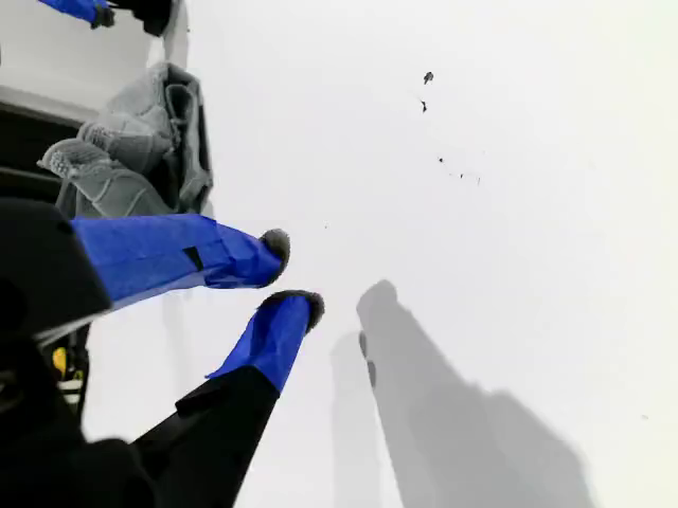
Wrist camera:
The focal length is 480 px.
In terms of distance to the camera, which is greater: the point at (379, 332) or the point at (545, 356)? Reply in plain English. Comparing how far the point at (379, 332) and the point at (545, 356) are from the camera, the farther is the point at (379, 332).
In terms of distance to the camera, which is greater: the point at (140, 412) or the point at (292, 399)? Reply in plain English. Comparing how far the point at (140, 412) and the point at (292, 399) are from the camera, the farther is the point at (140, 412).
In terms of distance to the camera, which is greater: the point at (109, 362) or the point at (407, 292)? Reply in plain English. Comparing how far the point at (109, 362) and the point at (407, 292) are from the camera, the farther is the point at (109, 362).
Let me know the depth of the point at (509, 262). Reply in plain English. The point at (509, 262) appears at a camera distance of 11.4 cm.
Distance between the point at (109, 362) and the point at (292, 399) please
Reply in plain English. As the crow flies, the point at (109, 362) to the point at (292, 399) is 50.5 cm.
